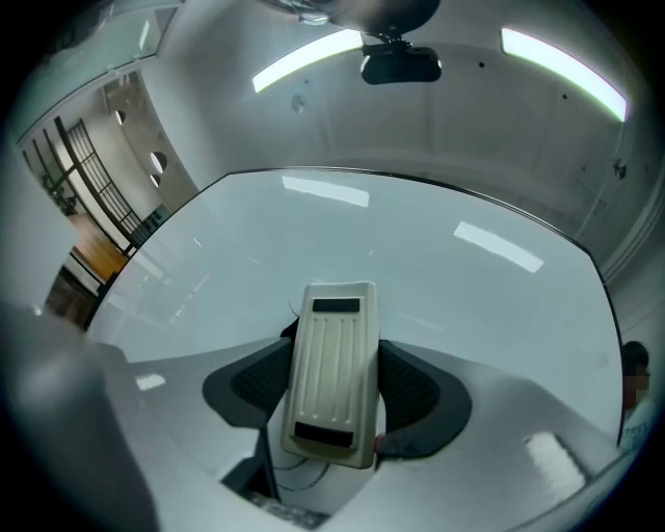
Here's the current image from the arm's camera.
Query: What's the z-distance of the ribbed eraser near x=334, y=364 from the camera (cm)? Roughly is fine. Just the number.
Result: 8
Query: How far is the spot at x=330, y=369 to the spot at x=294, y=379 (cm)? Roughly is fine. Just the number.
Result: 2
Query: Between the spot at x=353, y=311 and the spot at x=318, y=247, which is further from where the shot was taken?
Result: spot at x=318, y=247
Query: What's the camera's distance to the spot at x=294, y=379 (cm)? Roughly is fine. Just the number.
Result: 7
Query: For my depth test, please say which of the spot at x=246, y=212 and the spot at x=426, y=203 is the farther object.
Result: spot at x=246, y=212
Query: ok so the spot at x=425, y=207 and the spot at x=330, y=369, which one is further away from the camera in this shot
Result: spot at x=425, y=207
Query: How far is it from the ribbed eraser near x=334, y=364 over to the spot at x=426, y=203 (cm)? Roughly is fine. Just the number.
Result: 25
